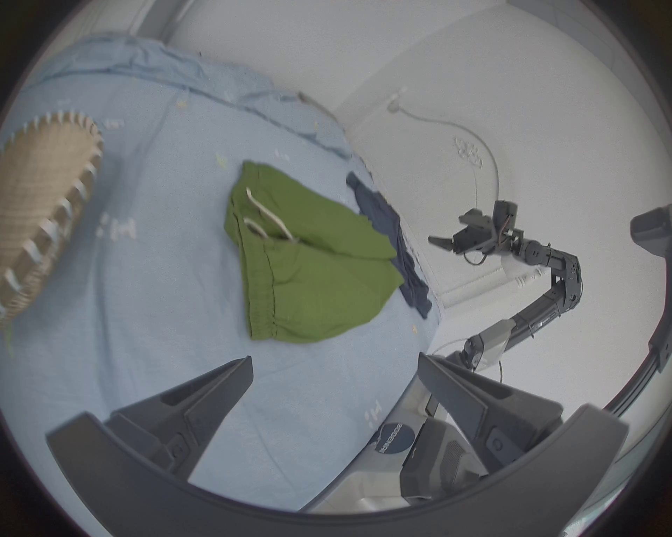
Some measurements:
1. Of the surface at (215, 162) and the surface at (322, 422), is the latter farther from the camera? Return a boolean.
False
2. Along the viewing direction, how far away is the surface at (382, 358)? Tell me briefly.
Depth: 0.352 metres.
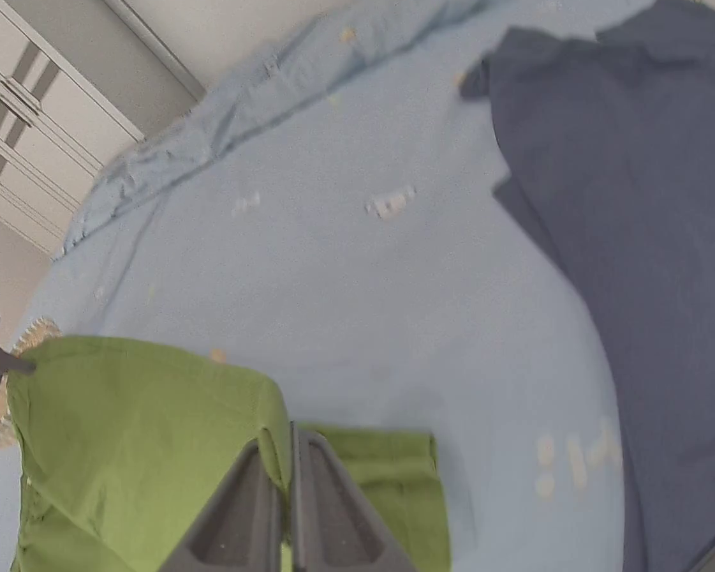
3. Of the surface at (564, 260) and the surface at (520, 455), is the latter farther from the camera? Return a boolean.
False
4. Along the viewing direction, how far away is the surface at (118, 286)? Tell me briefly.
Depth: 0.504 metres.
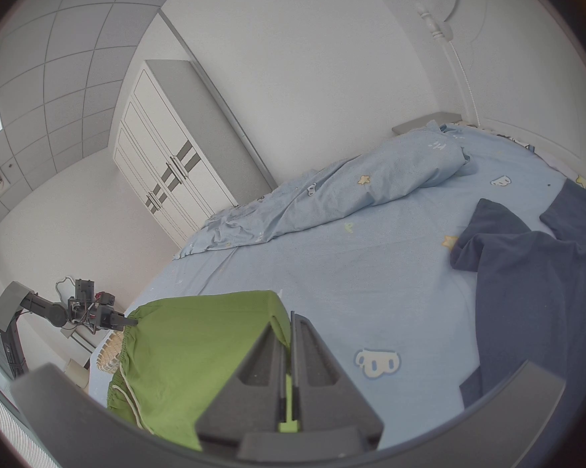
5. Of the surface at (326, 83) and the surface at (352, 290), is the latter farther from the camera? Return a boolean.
False
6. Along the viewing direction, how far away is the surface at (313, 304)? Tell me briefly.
Depth: 0.273 metres.
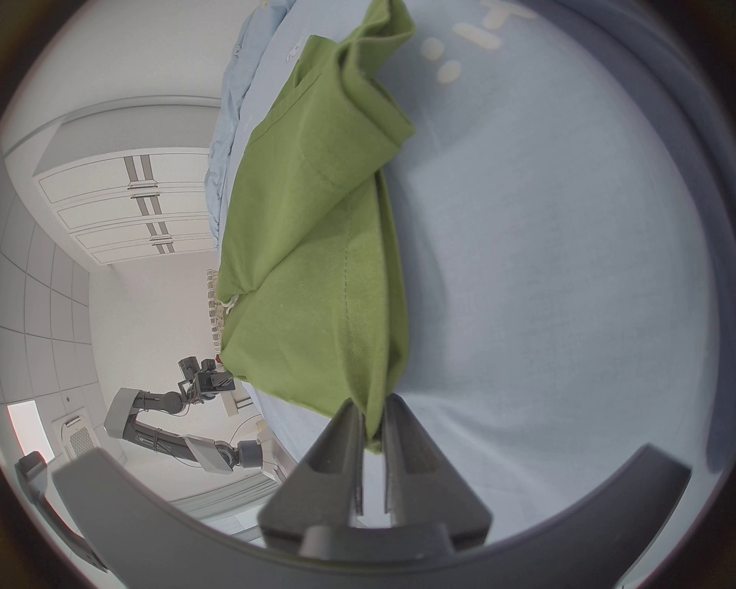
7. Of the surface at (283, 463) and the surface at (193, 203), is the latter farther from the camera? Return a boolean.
True
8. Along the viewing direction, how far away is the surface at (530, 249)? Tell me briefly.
Depth: 0.042 metres.
